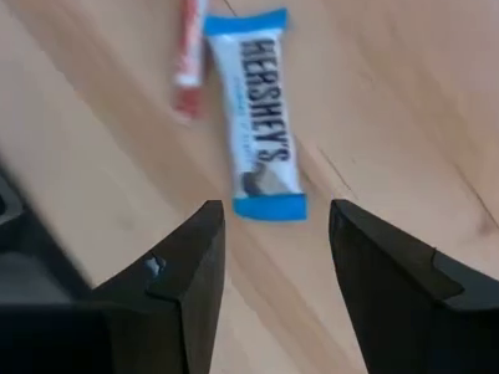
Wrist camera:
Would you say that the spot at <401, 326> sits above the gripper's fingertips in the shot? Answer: no
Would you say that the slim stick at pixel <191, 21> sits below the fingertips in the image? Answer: no
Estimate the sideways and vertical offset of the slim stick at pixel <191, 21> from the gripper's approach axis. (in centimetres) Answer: left 3.5, then up 4.7
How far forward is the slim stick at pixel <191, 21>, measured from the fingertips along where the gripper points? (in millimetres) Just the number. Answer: 80
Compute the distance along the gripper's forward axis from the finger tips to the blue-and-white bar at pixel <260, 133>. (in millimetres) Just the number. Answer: 65
